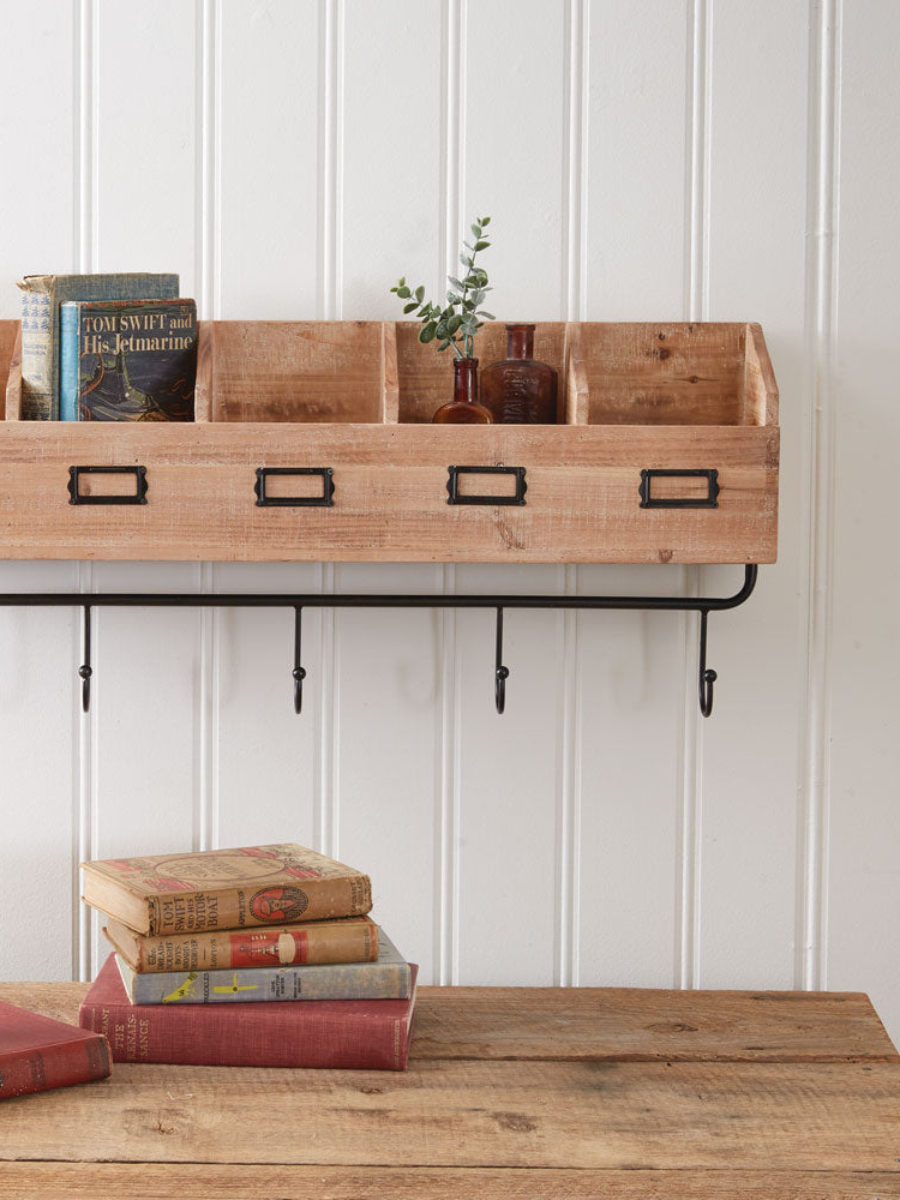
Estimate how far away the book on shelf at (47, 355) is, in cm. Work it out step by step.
Edges: (17, 287), (179, 287)
True size ≈ 13.9 cm
Size in the image = 179 - 17 = 162 px
Focal length ≈ 3450 px
Depth = focal length * true size / size in the image = 3450 * 13.9 / 162 = 296.0 cm
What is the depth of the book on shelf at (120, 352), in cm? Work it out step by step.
Edges: (60, 359), (197, 359)
True size ≈ 11.8 cm
Size in the image = 197 - 60 = 137 px
Depth = focal length * true size / size in the image = 3450 * 11.8 / 137 = 297.2 cm
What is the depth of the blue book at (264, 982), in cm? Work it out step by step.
Edges: (117, 973), (407, 963)
True size ≈ 23.9 cm
Size in the image = sqrt((407 - 117)^2 + (973 - 963)^2) = 290 px
Depth = focal length * true size / size in the image = 3450 * 23.9 / 290 = 284.3 cm
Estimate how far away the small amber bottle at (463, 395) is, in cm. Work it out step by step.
Edges: (463, 357), (463, 423)
True size ≈ 5.7 cm
Size in the image = 423 - 357 = 66 px
Depth = focal length * true size / size in the image = 3450 * 5.7 / 66 = 298.0 cm
